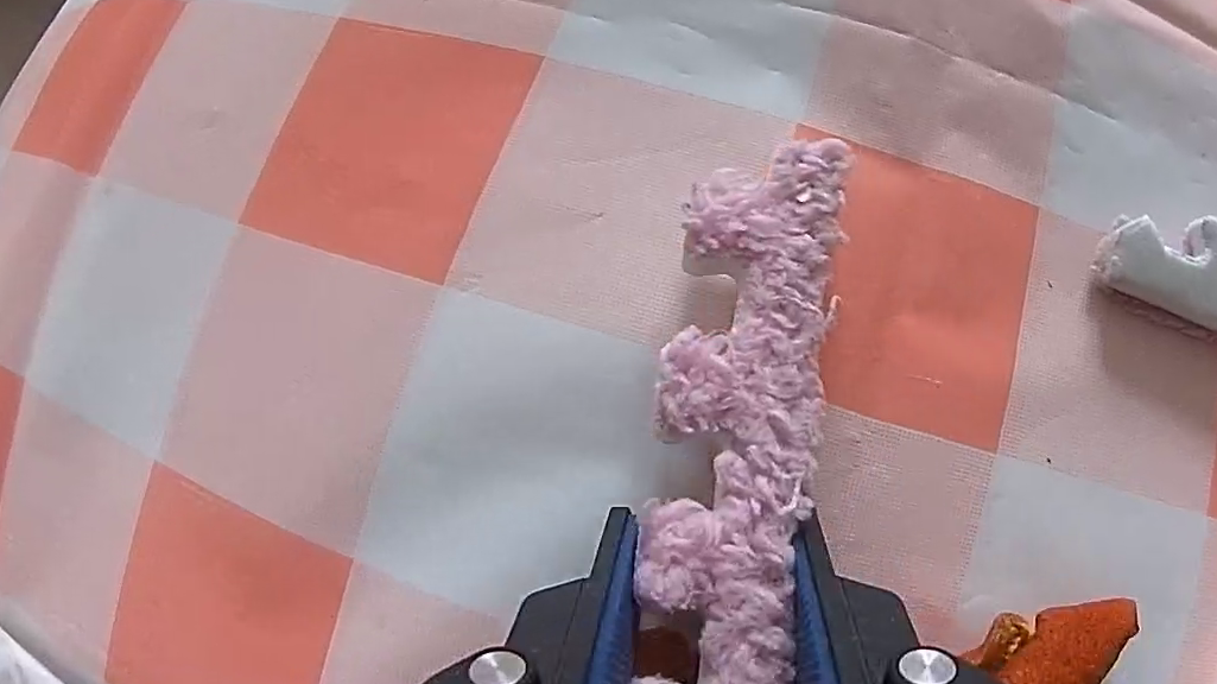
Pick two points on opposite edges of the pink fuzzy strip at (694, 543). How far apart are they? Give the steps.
True size ~ 2.3 cm
Edge pixels: (642, 538), (791, 553)
Apparent size = sqrt((791 - 642)**2 + (553 - 538)**2) = 150 px
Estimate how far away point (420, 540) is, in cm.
12.4
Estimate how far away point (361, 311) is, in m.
0.133
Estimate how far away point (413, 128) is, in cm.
14.1
